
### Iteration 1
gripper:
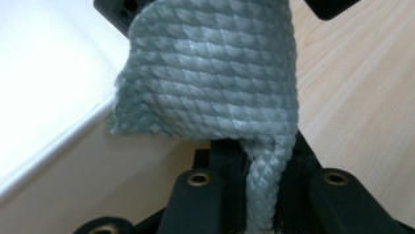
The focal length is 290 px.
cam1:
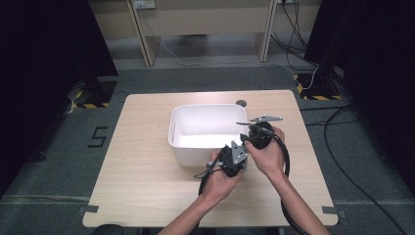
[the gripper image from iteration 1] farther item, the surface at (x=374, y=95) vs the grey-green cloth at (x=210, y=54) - The surface at (x=374, y=95).

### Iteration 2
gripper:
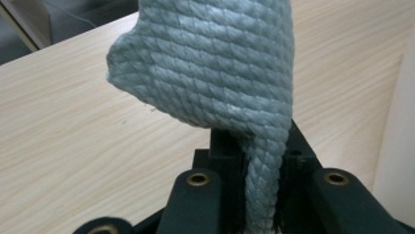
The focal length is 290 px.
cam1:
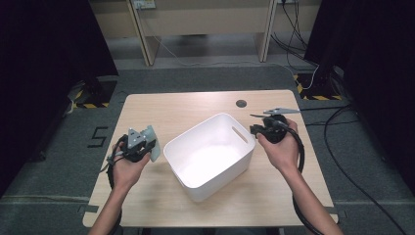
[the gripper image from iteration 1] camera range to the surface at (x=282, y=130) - 8 cm.
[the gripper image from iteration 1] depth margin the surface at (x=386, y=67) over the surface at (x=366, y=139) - 3 cm.
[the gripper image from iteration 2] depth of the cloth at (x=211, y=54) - 7 cm.
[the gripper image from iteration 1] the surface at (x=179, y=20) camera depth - 7 cm.
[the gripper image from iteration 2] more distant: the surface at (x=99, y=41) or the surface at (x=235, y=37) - The surface at (x=99, y=41).
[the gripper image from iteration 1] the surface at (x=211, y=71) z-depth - 7 cm.
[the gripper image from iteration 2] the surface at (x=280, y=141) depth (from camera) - 8 cm.
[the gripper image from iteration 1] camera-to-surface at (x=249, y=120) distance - 8 cm.
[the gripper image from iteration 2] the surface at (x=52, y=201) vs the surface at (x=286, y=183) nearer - The surface at (x=286, y=183).
